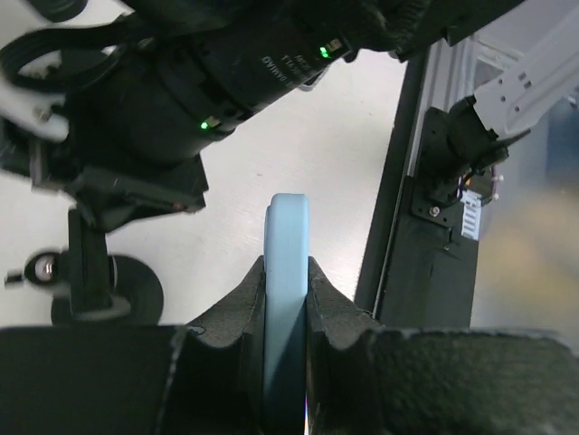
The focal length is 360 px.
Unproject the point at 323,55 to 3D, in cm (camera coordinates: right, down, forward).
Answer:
(1.2, -6.3, 13.2)

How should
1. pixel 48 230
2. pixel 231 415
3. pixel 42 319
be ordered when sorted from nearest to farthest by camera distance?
pixel 231 415
pixel 42 319
pixel 48 230

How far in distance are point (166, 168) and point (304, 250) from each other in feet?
0.32

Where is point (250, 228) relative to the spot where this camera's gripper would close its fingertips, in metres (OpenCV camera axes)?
(-0.051, -0.010, 0.304)

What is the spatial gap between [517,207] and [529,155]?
0.11 metres

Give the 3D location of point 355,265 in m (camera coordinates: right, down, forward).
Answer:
(0.086, 0.056, 0.472)

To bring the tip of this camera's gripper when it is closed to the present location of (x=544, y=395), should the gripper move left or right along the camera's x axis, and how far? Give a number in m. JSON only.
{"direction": "right", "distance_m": 0.024}

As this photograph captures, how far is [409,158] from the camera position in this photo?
1.778 feet

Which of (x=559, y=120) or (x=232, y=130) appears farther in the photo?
(x=559, y=120)

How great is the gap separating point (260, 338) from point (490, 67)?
0.74m

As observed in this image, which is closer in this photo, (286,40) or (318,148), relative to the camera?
(286,40)

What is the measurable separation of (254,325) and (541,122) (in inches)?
29.38

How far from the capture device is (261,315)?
9.0 centimetres

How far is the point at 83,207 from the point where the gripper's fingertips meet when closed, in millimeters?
136

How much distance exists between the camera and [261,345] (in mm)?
85

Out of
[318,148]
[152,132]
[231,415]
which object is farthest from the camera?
[318,148]

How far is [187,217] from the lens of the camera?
1.443 ft

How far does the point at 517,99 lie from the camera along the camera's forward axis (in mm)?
363

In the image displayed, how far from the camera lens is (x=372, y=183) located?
51.7 cm

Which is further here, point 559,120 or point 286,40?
point 559,120

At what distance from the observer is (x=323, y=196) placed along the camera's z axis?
0.49 meters

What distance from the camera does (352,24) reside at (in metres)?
0.12

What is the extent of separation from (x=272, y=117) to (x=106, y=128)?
382mm

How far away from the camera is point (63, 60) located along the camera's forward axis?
149mm

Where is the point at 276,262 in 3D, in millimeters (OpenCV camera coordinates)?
(-4, 11, 104)

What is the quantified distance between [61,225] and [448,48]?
0.68 metres

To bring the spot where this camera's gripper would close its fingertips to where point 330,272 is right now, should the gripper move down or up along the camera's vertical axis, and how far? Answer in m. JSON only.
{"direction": "down", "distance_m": 0.047}
